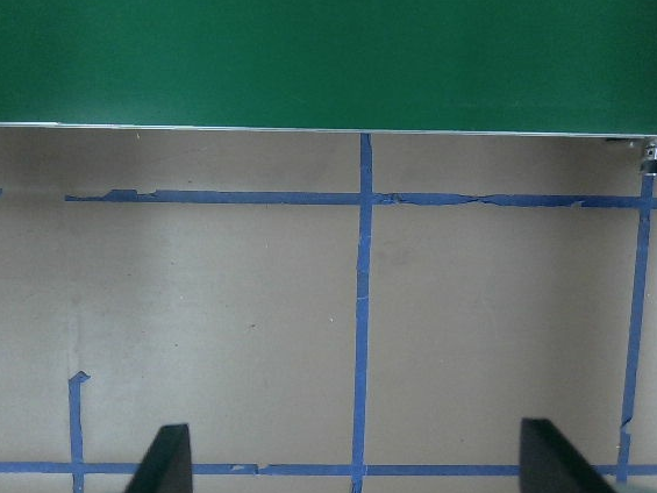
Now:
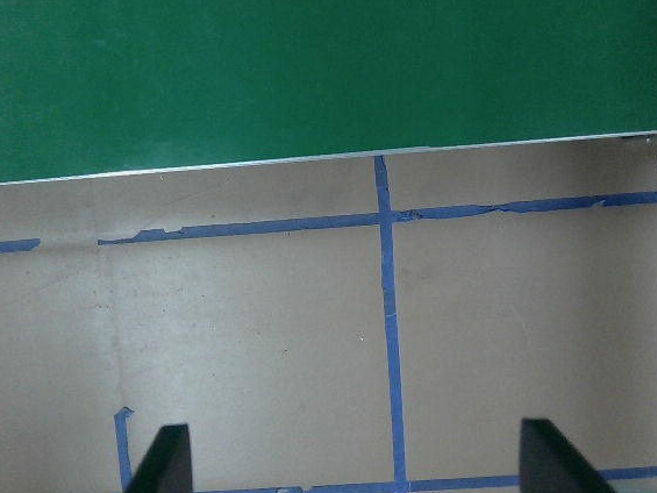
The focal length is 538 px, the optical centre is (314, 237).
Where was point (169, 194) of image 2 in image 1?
[144, 154]
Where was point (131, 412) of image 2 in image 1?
[87, 377]
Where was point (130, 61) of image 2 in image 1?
[116, 6]
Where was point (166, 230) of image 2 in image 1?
[139, 192]
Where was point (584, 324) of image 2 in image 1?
[551, 322]
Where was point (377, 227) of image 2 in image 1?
[357, 207]
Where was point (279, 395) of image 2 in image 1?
[243, 371]
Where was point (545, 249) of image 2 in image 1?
[522, 244]
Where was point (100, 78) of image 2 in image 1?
[82, 22]
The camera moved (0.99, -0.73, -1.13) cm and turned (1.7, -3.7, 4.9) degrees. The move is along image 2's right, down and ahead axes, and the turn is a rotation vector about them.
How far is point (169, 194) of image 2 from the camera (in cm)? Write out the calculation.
Same point in image 1: (144, 154)
Lens distortion: small
Without the rotation = (144, 154) rotated by (-1.7, 3.7, -4.9) degrees = (176, 185)
Shift in y = 185 - 194 = -9 px, too small to triangulate
Depth by eye ≈ 46.6 cm
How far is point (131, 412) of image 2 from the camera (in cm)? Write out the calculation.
Same point in image 1: (87, 377)
Lens distortion: small
Without the rotation = (87, 377) rotated by (-1.7, 3.7, -4.9) degrees = (138, 408)
Shift in x = 138 - 131 = 7 px, too small to triangulate
Depth by eye ≈ 48.5 cm
